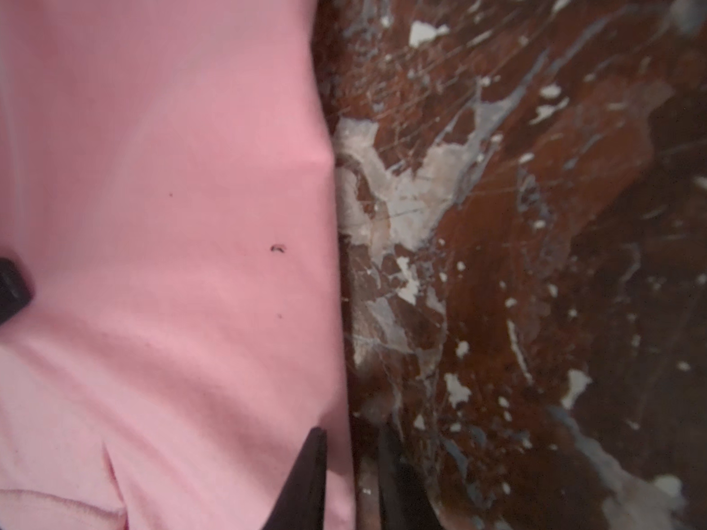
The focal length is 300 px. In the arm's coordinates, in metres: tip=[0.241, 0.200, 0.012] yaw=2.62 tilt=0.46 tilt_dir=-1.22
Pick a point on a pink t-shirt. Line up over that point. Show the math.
Pink t-shirt: at (145, 173)
Where the gripper would land: (346, 439)
Gap right in the image ≈ -0.067 m
Gap up in the image ≈ 0.076 m
Image right, in the arm's axes = (cos(yaw), sin(yaw)) = (cos(2.62), sin(2.62)) = (-0.867, 0.498)
Image up, in the arm's axes = (-sin(yaw), cos(yaw)) = (-0.498, -0.867)
Move = gap right × image right + gap up × image up = -0.067 × (-0.867, 0.498) + 0.076 × (-0.498, -0.867) = (0.020, -0.099) m
New position = tip + move = (0.241, 0.200) + (0.020, -0.099) = (0.261, 0.101) m
Distance to move = √(0.020² + (-0.099)²) = 0.101 m
Lined up before the move (within 0.02 m)? 0.101 ≥ 0.02, so no
